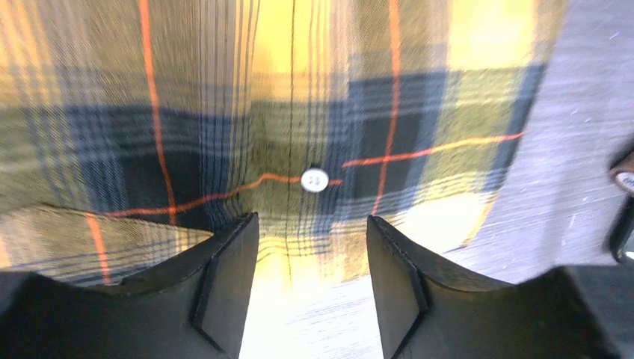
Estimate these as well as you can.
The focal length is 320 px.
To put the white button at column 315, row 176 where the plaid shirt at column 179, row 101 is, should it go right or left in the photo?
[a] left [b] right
[a]
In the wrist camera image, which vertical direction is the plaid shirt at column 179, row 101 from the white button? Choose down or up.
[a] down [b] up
[b]
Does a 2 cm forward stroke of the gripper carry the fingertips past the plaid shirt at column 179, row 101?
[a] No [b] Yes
[a]
